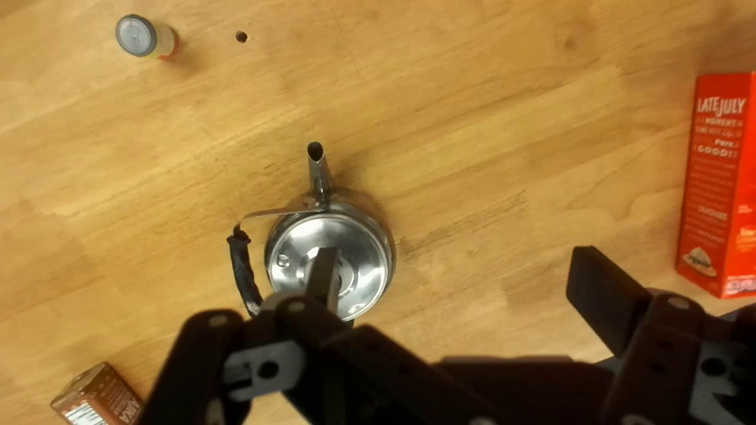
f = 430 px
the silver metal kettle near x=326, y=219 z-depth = 33.4 cm.
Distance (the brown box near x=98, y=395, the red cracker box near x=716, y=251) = 59.6 cm.
